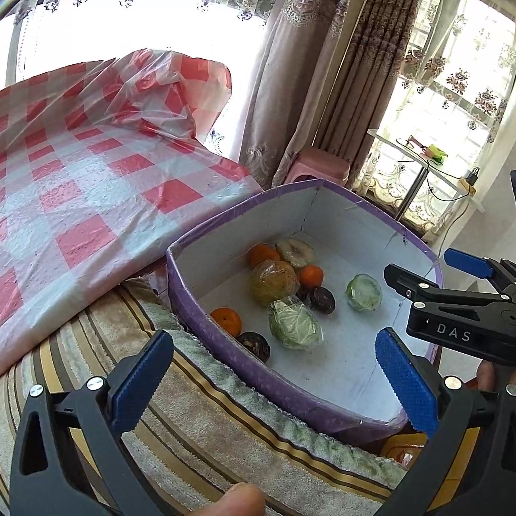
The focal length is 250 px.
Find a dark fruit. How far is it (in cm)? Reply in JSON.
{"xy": [254, 343], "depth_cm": 25.9}
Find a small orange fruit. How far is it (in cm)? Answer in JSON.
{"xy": [228, 319], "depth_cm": 26.5}
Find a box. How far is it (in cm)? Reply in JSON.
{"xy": [334, 386], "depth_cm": 27.0}
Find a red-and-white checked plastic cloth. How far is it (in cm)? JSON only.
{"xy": [82, 169], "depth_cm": 25.6}
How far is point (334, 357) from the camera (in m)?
0.298
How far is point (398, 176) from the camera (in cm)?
161.2
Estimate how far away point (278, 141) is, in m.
1.083
